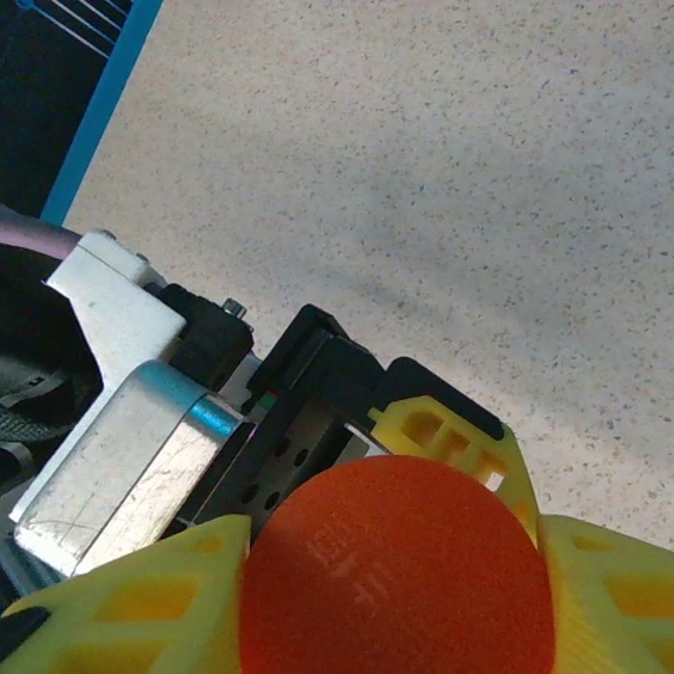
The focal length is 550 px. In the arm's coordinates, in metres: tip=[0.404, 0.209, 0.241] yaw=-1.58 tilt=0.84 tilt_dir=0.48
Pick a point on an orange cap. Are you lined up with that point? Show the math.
Orange cap: at (393, 567)
Spot straight below the gripper: (399, 546)
Gap right in the image ≈ 0.007 m
Gap up in the image ≈ -0.001 m
Image right, in the arm's axes = (cos(yaw), sin(yaw)) = (cos(-1.58), sin(-1.58)) = (-0.009, -1.000)
Image up, in the arm's axes = (-sin(yaw), cos(yaw)) = (1.000, -0.009)
Move = gap right × image right + gap up × image up = 0.007 × (-0.009, -1.000) + (-0.001) × (1.000, -0.009) = (-0.001, -0.007) m
New position = tip + move = (0.404, 0.209) + (-0.001, -0.007) = (0.403, 0.202) m
Distance to move = √((-0.001)² + (-0.007)²) = 0.007 m
Lined up (within 0.02 m)? 0.007 < 0.02, so yes
